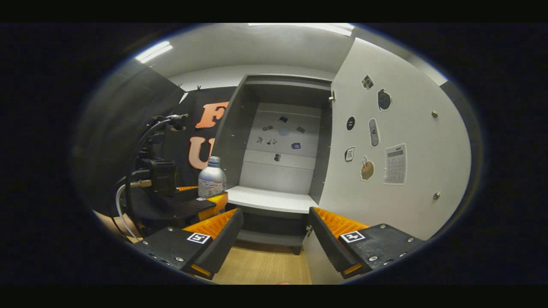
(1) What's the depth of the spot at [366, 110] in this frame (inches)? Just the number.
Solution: 4.3
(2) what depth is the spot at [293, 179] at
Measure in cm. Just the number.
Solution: 38.6
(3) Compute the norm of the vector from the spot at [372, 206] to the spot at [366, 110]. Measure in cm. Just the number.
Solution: 10.4
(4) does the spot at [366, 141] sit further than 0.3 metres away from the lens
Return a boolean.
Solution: false
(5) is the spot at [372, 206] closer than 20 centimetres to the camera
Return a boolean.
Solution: true
